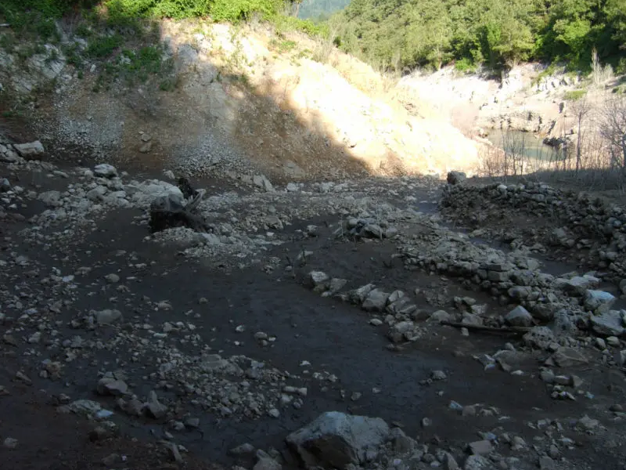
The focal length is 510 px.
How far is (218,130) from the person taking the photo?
13942 mm

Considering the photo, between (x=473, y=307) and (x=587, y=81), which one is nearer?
(x=473, y=307)

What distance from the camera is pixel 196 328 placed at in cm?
562

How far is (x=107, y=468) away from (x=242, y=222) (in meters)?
6.35

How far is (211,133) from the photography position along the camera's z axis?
13769 mm

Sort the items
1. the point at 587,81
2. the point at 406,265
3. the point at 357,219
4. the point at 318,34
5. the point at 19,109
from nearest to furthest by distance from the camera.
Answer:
the point at 406,265 → the point at 357,219 → the point at 19,109 → the point at 318,34 → the point at 587,81

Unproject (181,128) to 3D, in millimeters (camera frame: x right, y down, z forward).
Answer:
(-3489, -2841, 13498)

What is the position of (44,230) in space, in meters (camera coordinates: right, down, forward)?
(-4.23, -0.07, 7.96)

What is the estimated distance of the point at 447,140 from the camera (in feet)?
60.1

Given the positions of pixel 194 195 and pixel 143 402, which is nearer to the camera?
pixel 143 402

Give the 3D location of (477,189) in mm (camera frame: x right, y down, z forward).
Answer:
(3653, -997, 11225)

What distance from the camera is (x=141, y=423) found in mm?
3770

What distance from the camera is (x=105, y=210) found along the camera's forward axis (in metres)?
9.01

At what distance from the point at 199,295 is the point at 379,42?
56.5m

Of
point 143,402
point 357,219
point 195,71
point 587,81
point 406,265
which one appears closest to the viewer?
point 143,402

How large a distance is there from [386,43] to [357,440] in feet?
190

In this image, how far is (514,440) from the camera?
146 inches

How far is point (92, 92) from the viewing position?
13198 mm

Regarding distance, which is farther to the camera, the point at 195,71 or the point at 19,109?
the point at 195,71

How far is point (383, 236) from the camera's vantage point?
333 inches

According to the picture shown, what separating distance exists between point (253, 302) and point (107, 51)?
10.9 m

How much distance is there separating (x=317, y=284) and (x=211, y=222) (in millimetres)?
3009

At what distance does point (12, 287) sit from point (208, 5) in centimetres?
1258
